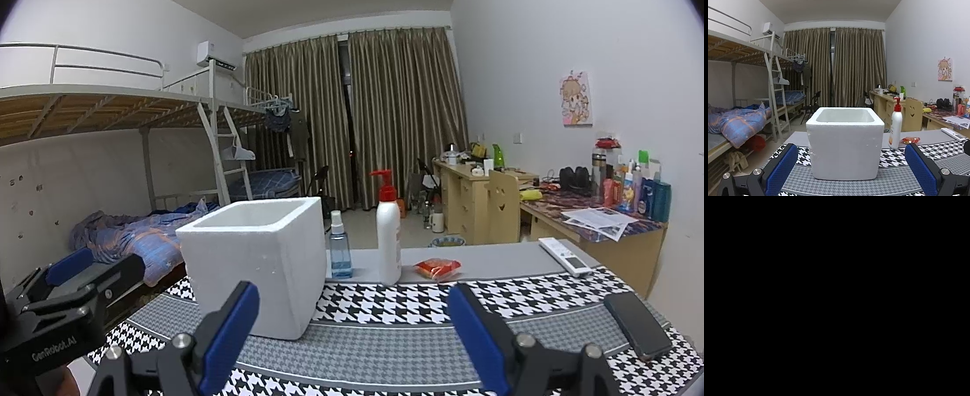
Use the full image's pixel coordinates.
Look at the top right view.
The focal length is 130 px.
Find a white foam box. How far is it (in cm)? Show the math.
Position in the image: (846, 145)
Endpoints: (808, 144), (882, 144)
Apparent span = 882 - 808 = 74 px
Physical span ≈ 16.6 cm
Depth = focal length × physical span / apparent span = 130 × 16.6 / 74 = 29.2 cm
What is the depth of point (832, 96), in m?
3.989
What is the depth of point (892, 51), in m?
3.270
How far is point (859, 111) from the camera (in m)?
0.427
